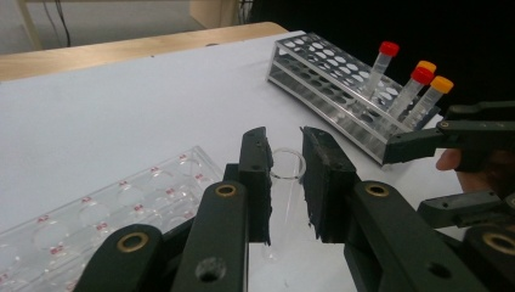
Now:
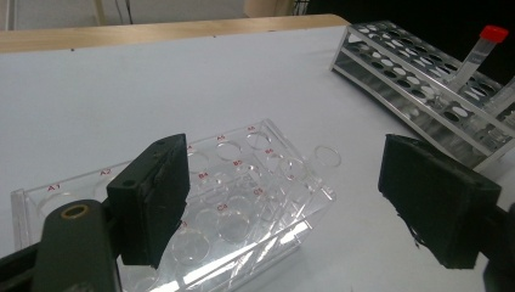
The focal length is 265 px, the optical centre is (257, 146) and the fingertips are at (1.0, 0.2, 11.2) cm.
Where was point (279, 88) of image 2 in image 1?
[219, 104]
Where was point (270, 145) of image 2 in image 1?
[200, 170]
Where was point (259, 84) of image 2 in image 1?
[198, 102]
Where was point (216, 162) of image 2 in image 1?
[151, 193]
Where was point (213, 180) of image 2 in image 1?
[150, 210]
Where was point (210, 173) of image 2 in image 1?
[146, 204]
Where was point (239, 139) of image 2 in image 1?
[172, 168]
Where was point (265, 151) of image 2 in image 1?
[195, 177]
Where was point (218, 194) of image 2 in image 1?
[152, 221]
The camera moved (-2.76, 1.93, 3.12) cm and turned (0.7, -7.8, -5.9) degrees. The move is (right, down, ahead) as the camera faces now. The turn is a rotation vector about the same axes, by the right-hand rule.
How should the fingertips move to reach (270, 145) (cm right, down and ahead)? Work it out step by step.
Match in image 1: (200, 170)
Lens distortion: small
Corrected for the turn = (200, 170) rotated by (-0.7, 7.8, 5.9) degrees = (235, 169)
Disparity in x = 235 - 270 = -35 px
Pixels from centre = 235 - 257 = -22 px
Depth = (focal length * move right - pixels from centre * move ahead) / disparity = (265 * (-2.76) - (-22) * 3.12) / (-35) = (-731.4 - (-68.64)) / (-35) = -662.76 / (-35) = 18.9 cm
Right of the camera = (x - centre x) * depth / focal length = (270 - 257) * 18.9 / 265 = 0.9 cm
Down from the camera = (y - centre y) * depth / focal length = (145 - 146) * 18.9 / 265 = -0.1 cm
Offset = (right, down, depth) - fingertips = (0.9, -0.1, 18.9) - (1.0, 0.2, 11.2) = (-0.1, -0.3, 7.7) cm
Would the fingertips close on that exact spot? no
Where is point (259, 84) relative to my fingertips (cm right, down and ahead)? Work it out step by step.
Match in image 1: (198, 102)
Lens distortion: small
Corrected for the turn = (198, 102) rotated by (-0.7, 7.8, 5.9) degrees = (240, 102)
Disparity in x = 240 - 259 = -19 px
Pixels from centre = 240 - 257 = -17 px
Depth = (focal length * move right - pixels from centre * move ahead) / disparity = (265 * (-2.76) - (-17) * 3.12) / (-19) = (-731.4 - (-53.04)) / (-19) = -678.36 / (-19) = 35.7 cm
Right of the camera = (x - centre x) * depth / focal length = (259 - 257) * 35.7 / 265 = 0.3 cm
Down from the camera = (y - centre y) * depth / focal length = (84 - 146) * 35.7 / 265 = -8.4 cm
Offset = (right, down, depth) - fingertips = (0.3, -8.4, 35.7) - (1.0, 0.2, 11.2) = (-0.7, -8.6, 24.5) cm
Would the fingertips close on that exact spot? no
